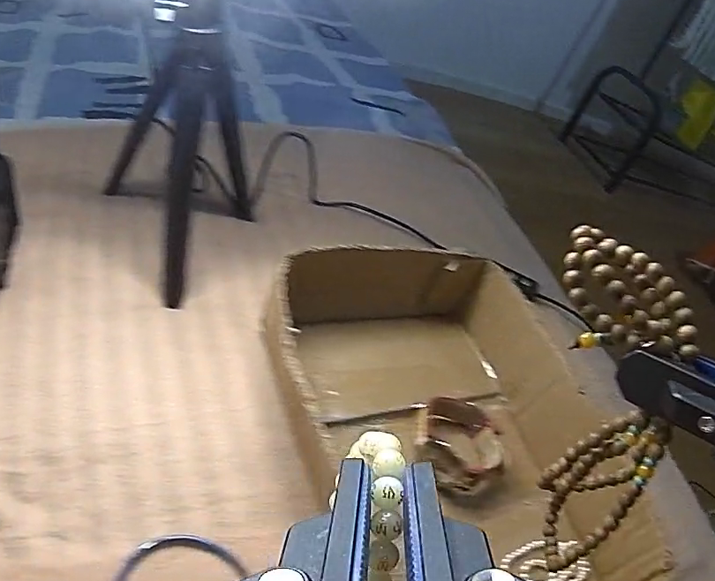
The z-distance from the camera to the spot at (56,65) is 0.555 meters.
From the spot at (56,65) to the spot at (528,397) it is 0.634 meters.
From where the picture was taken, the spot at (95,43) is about 0.627 meters away.
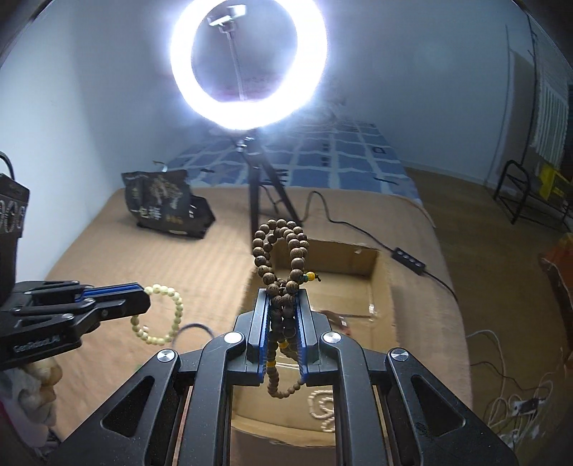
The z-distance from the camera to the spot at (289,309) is 0.108 meters.
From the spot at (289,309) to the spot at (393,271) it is 0.302 meters.
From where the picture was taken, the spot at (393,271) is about 0.342 meters away.
